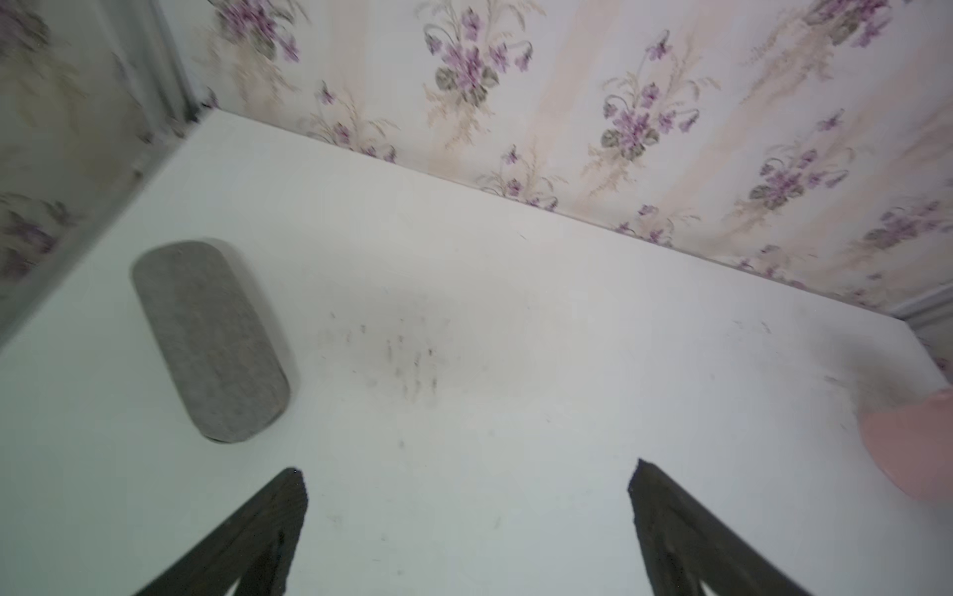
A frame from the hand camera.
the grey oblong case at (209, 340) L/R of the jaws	left
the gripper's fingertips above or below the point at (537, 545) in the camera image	above
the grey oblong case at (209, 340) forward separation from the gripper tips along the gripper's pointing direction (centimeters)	14.5
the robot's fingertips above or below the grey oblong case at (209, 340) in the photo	below
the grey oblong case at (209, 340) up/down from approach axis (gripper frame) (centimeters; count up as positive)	-5.3
